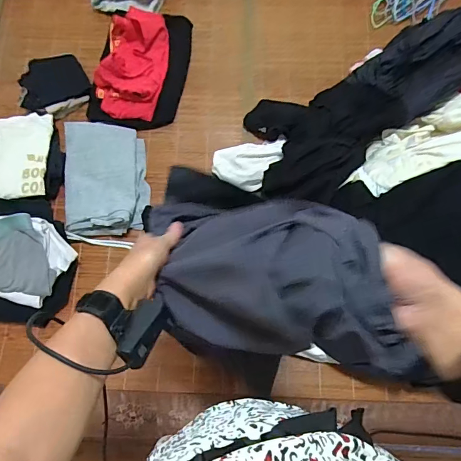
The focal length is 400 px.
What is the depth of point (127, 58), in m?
0.926
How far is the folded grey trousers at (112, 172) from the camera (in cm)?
94.0
